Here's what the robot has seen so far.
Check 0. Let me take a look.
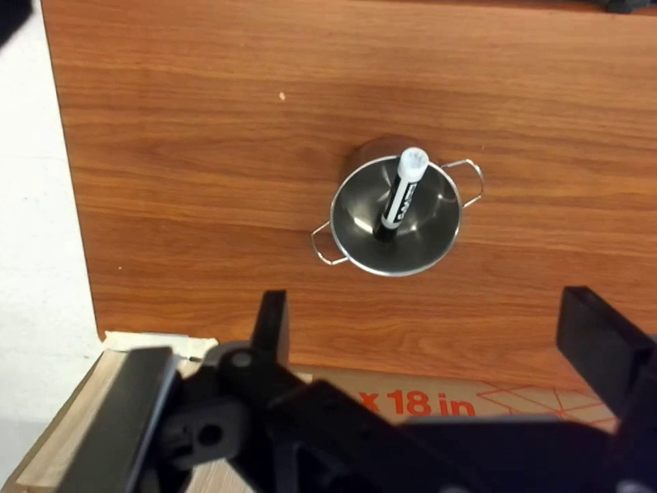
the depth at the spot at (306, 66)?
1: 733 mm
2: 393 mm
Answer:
2
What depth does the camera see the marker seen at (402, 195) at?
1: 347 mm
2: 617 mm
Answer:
1
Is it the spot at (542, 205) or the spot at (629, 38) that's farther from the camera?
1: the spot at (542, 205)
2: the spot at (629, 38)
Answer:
1
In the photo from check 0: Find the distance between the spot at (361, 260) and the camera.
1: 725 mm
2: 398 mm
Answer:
2
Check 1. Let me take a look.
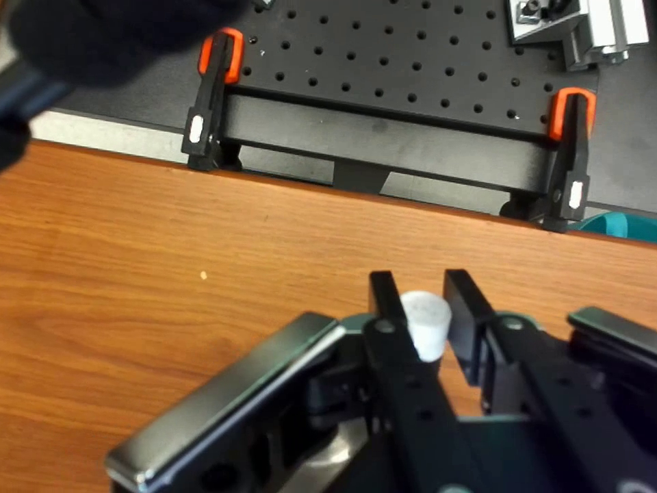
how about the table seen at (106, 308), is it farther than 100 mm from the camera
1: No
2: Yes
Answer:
2
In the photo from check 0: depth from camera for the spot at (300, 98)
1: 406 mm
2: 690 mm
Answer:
1
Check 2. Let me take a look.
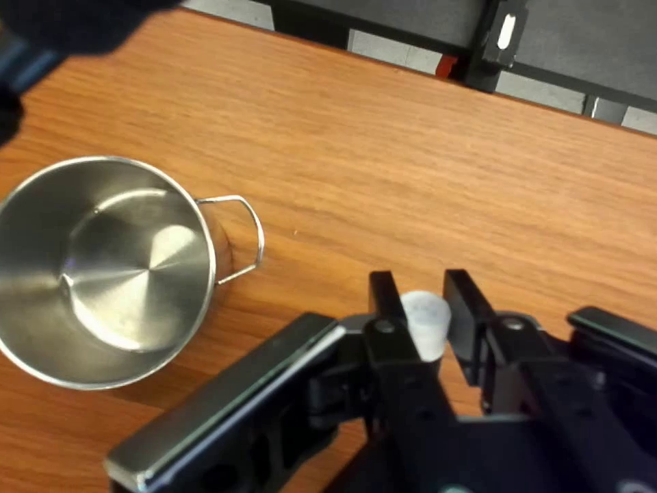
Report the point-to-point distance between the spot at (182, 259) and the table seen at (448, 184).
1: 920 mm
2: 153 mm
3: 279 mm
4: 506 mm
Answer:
2
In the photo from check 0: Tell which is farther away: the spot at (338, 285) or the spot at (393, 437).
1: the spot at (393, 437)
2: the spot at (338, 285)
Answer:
2
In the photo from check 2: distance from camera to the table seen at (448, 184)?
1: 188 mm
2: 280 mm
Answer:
2
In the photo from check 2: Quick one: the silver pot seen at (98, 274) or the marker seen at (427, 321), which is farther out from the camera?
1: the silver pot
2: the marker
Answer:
1
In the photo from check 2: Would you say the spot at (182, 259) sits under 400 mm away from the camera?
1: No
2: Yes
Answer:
2
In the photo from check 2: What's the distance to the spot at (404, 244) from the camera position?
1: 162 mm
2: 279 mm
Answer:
2
